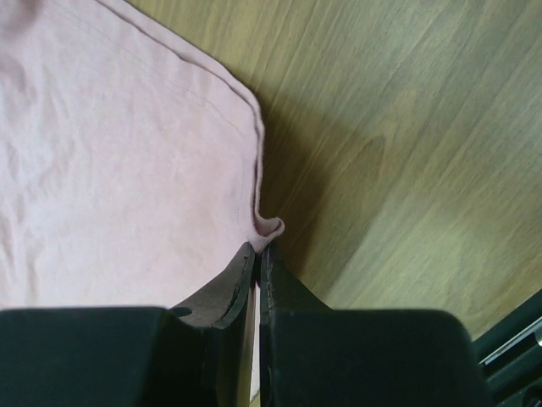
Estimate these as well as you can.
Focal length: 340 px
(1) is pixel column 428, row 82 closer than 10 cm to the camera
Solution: no
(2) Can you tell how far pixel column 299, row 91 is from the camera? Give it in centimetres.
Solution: 20.4 cm
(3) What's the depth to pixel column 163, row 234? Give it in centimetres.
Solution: 29.5 cm
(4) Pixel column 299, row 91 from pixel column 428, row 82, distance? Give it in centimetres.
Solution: 7.2 cm
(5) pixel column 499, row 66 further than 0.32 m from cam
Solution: no
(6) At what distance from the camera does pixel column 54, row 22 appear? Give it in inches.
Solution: 11.0 in
